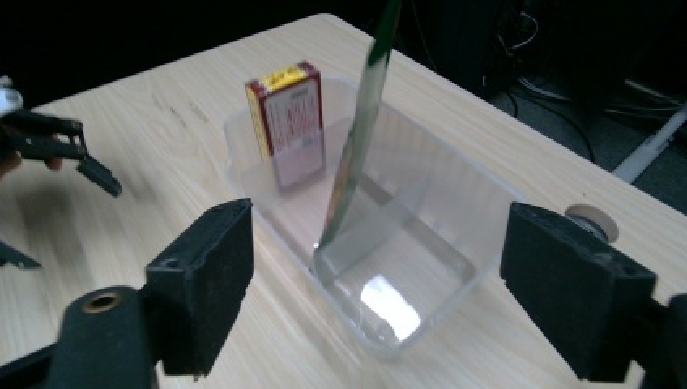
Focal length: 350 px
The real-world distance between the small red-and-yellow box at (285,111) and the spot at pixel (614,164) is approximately 59.4 inches.
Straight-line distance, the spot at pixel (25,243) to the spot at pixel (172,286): 15.1 inches.
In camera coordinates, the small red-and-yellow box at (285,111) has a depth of 11.6 inches.
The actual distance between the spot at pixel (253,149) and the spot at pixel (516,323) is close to 10.8 inches.
